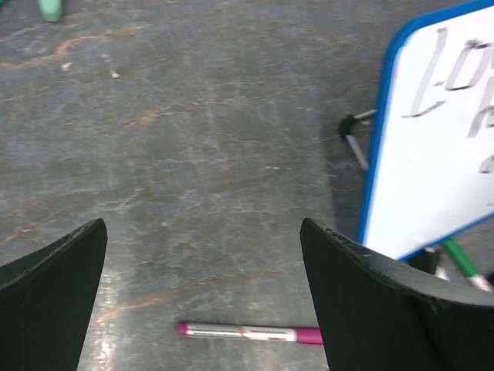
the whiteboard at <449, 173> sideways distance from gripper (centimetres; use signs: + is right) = 19.0
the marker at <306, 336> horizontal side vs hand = right
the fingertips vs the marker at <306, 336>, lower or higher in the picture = higher
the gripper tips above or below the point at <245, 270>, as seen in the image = above
